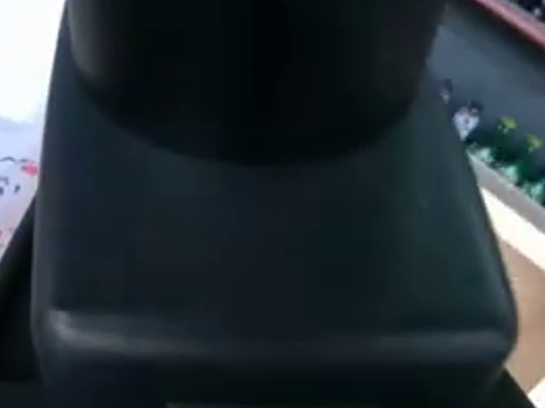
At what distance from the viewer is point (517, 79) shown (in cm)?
177.0

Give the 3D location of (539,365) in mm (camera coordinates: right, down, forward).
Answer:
(180, 112, 507)

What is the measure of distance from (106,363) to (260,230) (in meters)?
0.017

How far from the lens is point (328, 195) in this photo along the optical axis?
6.2 centimetres

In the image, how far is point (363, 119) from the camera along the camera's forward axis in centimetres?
6.4

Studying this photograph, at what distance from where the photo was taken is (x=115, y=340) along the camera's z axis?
51 millimetres

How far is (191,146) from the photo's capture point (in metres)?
0.061

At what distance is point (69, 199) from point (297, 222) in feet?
0.066

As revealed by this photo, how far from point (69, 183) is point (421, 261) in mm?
31

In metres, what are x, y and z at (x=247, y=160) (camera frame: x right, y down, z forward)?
(-0.003, -0.004, 0.063)

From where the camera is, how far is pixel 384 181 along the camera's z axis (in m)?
0.064

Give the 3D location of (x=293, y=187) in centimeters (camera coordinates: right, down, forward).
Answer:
(0.2, -0.1, 6.2)

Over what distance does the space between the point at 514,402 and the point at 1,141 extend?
27.9cm

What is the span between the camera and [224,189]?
61 millimetres

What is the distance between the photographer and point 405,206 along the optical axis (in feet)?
0.206

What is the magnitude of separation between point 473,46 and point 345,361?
72.03 inches

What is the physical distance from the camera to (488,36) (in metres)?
1.758
